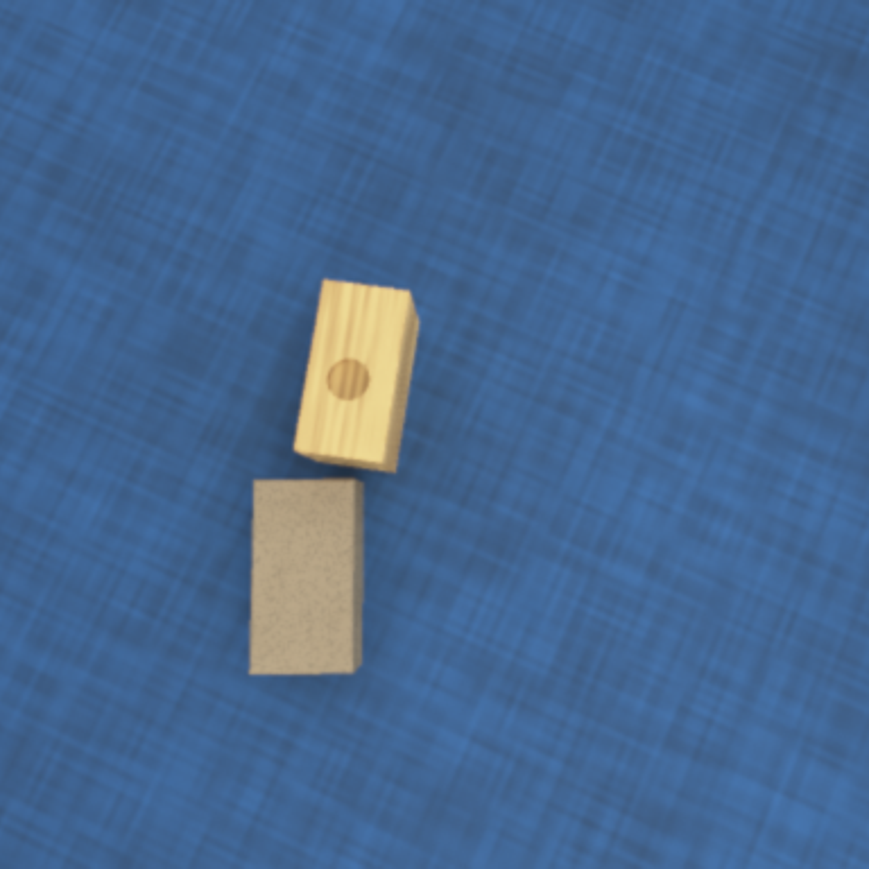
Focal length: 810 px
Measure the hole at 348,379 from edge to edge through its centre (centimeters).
1.5 cm
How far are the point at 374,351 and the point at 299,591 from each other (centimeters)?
9.2 cm
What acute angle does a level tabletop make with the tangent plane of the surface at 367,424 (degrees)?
0 deg
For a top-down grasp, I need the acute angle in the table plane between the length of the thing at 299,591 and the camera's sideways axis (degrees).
90 deg
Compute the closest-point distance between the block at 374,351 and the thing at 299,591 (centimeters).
0.6 cm
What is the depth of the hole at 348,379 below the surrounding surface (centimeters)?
0.4 cm
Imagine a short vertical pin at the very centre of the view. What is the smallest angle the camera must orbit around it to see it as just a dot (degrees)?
8 deg
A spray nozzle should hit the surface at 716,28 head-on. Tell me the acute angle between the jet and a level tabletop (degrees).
90 deg
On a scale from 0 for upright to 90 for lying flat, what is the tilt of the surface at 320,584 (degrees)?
90 deg
